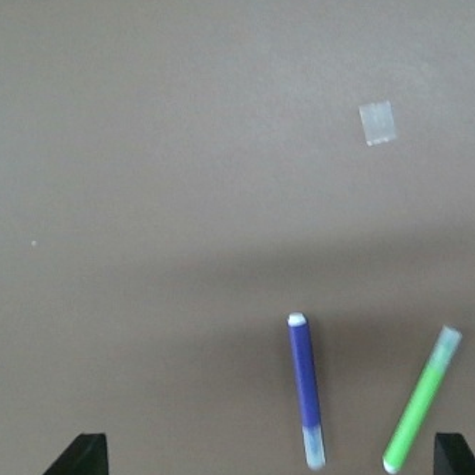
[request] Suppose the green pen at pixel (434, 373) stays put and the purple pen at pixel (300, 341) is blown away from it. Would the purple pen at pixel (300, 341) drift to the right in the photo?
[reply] No
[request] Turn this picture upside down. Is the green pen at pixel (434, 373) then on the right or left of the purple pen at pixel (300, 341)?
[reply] Left
